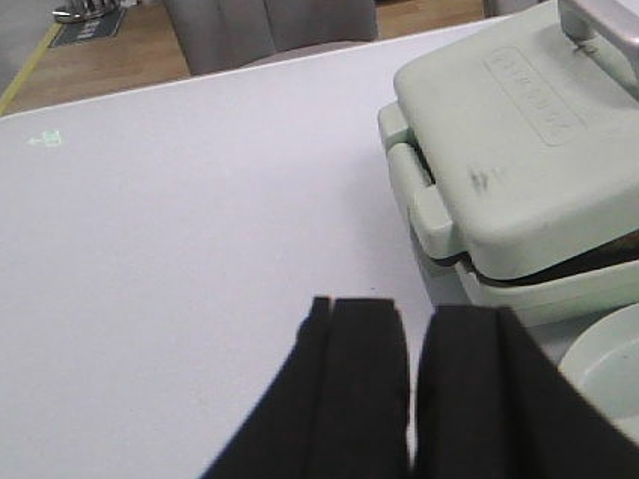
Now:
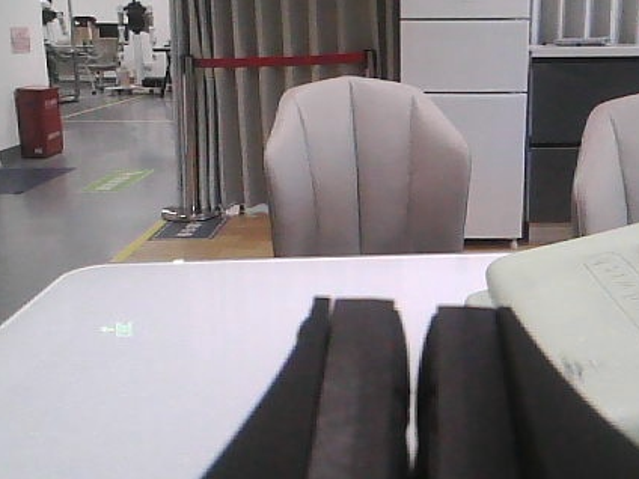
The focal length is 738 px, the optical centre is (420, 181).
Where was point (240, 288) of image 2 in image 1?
[157, 118]
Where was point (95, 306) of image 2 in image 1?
[15, 163]
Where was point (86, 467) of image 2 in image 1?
[56, 328]
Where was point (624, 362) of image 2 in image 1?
[523, 166]
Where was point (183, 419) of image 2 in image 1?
[134, 266]
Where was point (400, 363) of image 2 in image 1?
on the gripper
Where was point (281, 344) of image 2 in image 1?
[211, 172]
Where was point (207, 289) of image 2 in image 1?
[123, 126]
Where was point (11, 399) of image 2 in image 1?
out of view
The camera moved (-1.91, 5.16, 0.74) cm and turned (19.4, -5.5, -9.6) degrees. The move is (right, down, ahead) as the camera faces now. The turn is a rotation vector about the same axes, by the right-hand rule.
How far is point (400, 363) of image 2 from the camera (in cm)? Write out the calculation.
Match in image 1: it moves with the camera, so can't triangulate
Depth by eye ≈ 9.8 cm
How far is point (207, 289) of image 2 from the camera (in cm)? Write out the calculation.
Match in image 1: (123, 126)
Lens distortion: small
Corrected for the turn = (123, 126) rotated by (-19.4, 5.5, 9.6) degrees = (189, 334)
Parallax in y = 334 − 289 = 45 px
Pixels from centre = 334 − 181 = 153 px
Depth = (focal length × move down − pixels from centre × move ahead) ÷ parallax = (738 × 5.16 − 153 × 0.74) ÷ 45 = (3808.08 − 113.22) ÷ 45 = 3694.86 ÷ 45 = 82.1 cm
